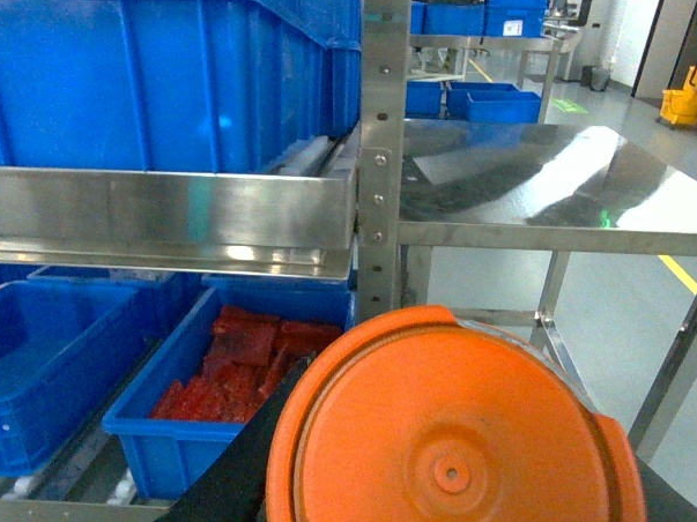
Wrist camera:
proximity winner the orange cap at column 452, row 435 vs the surface at column 47, row 132 - The orange cap at column 452, row 435.
the surface at column 309, row 512 z-depth - 63 millimetres.
far object the surface at column 388, row 344 vs the surface at column 12, row 125 - The surface at column 12, row 125.
d(the orange cap at column 452, row 435, the surface at column 47, row 132) - 485 millimetres.
